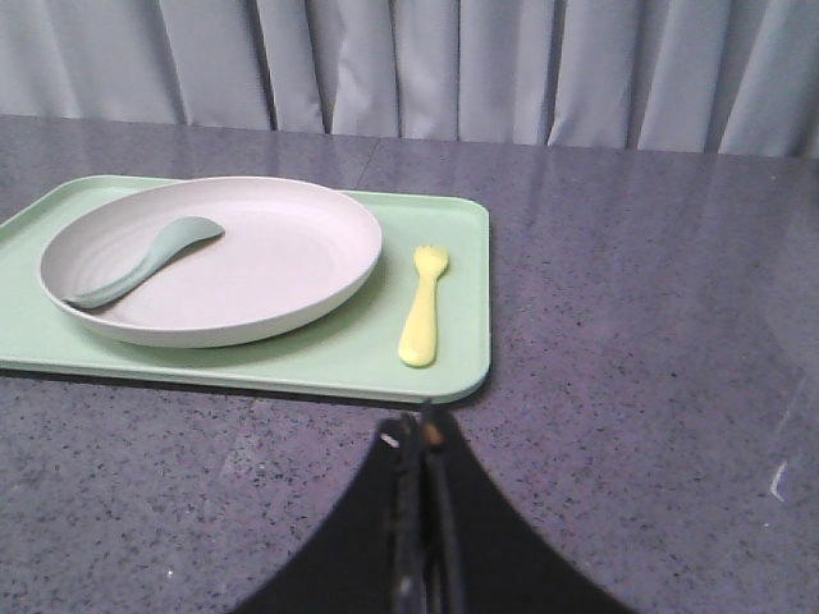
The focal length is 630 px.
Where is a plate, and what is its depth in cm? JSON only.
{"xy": [297, 250], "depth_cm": 48.1}
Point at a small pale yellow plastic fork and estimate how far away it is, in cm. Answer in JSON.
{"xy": [419, 338], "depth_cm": 38.5}
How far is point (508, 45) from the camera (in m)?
0.693
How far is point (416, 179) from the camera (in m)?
0.635
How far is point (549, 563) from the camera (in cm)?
6.9
